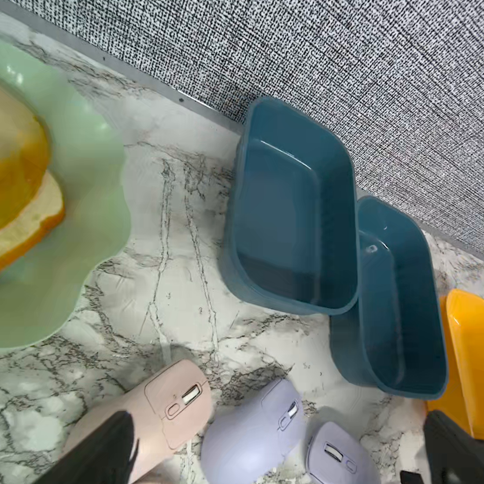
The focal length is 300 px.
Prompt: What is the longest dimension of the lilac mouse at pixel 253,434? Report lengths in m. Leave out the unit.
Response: 0.103

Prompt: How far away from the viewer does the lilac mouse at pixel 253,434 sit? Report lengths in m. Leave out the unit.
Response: 0.256

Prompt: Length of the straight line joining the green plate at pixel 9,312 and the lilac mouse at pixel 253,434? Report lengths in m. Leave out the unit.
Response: 0.202

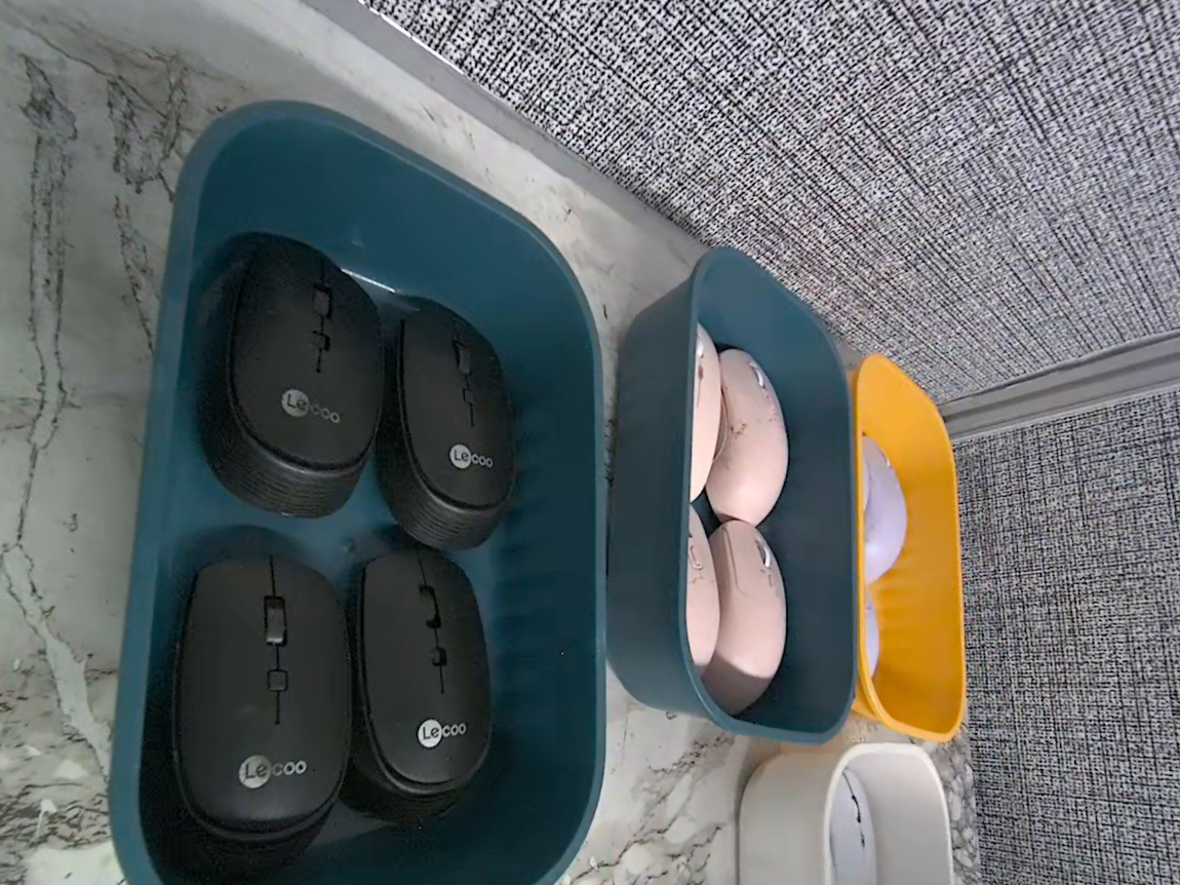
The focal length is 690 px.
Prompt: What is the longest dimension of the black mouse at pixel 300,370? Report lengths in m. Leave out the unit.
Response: 0.094

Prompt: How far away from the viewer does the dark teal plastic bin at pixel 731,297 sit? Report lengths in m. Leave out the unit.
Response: 0.391

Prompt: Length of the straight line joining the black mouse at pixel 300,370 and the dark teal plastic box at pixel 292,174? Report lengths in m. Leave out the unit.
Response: 0.062

